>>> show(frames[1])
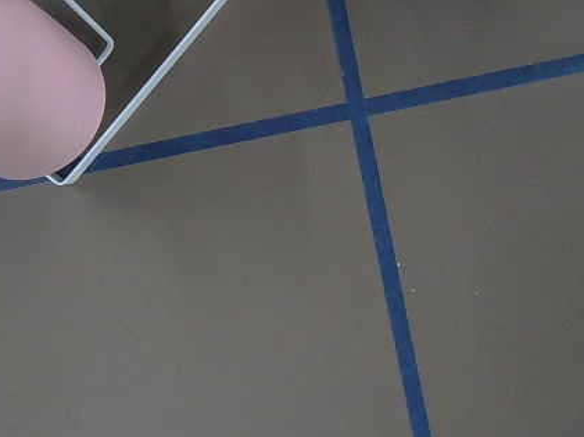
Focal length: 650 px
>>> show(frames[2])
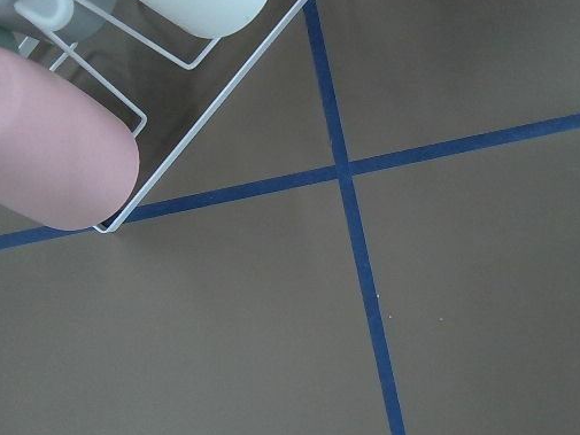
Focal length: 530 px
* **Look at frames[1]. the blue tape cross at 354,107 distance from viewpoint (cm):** 36.0
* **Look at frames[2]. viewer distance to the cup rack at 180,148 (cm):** 37.2
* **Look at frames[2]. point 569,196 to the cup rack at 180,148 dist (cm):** 26.9
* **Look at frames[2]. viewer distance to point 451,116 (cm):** 36.7
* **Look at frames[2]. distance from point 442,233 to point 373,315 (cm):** 7.4
